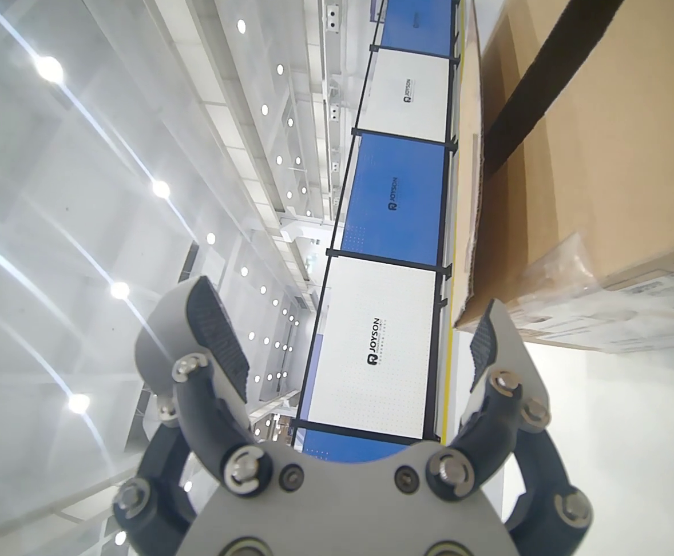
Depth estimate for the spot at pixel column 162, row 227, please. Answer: Roughly 696.4 centimetres from the viewpoint.
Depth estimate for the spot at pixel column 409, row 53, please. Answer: Roughly 327.3 centimetres from the viewpoint.
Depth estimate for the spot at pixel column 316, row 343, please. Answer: Roughly 231.0 centimetres from the viewpoint.
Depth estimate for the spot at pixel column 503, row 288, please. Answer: Roughly 17.9 centimetres from the viewpoint.
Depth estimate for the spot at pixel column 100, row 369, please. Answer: Roughly 628.7 centimetres from the viewpoint.
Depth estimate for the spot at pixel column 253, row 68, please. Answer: Roughly 735.4 centimetres from the viewpoint.
